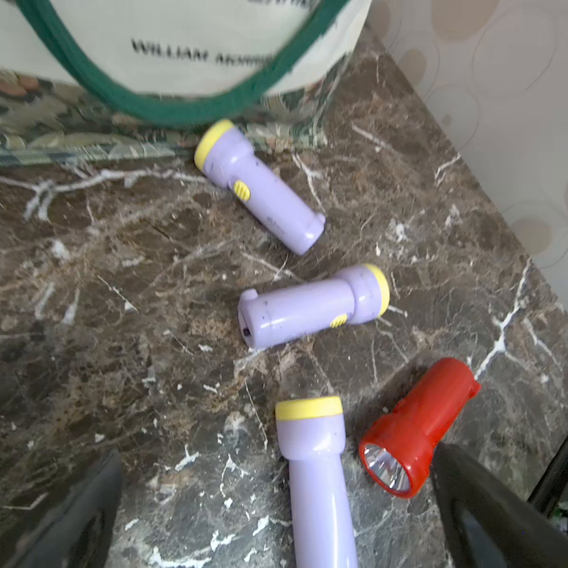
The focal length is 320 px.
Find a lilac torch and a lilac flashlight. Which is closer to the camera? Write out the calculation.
Lilac torch: at (285, 314), depth ≈ 22.5 cm
Lilac flashlight: at (228, 162), depth ≈ 25.9 cm
Compare the depths: 22.5 < 25.9
Closer to the camera: lilac torch
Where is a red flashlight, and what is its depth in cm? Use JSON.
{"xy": [405, 434], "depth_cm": 22.1}
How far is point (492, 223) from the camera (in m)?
0.44
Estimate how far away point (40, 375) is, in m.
0.19
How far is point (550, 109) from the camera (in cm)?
43.7
